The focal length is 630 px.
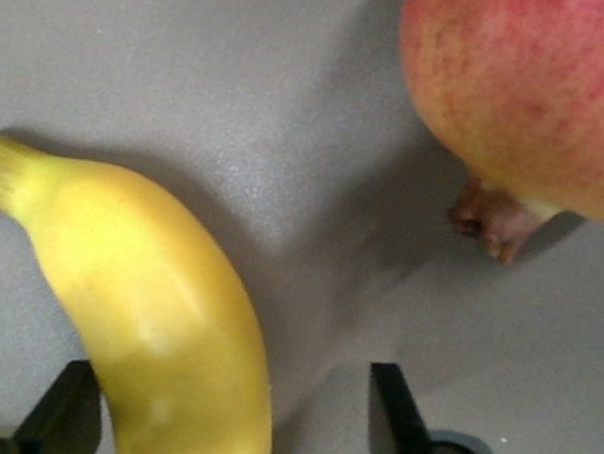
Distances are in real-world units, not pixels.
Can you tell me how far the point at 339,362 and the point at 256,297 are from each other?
0.03 m

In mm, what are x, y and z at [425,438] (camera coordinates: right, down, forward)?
(23, 40, 125)

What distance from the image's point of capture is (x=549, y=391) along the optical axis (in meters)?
0.17

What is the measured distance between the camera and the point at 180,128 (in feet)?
0.53

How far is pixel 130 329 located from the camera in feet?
0.44

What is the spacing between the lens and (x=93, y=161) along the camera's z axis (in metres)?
0.15

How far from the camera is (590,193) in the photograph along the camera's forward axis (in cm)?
10.1

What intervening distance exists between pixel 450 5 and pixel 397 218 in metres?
0.07

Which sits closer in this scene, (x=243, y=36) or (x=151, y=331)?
(x=151, y=331)

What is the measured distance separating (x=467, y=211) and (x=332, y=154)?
1.90 inches

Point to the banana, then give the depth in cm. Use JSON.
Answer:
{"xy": [162, 344], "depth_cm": 13.3}

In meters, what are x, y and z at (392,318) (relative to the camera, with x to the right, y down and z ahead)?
(0.023, 0.024, 0.168)

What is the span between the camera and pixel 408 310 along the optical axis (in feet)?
0.55

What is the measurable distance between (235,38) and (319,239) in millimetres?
56

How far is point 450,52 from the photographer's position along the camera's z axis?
0.333 ft

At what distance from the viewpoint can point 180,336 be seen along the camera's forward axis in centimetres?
13.3

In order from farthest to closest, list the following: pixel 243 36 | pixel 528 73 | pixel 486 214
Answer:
pixel 243 36 → pixel 486 214 → pixel 528 73

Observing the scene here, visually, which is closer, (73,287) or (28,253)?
(73,287)
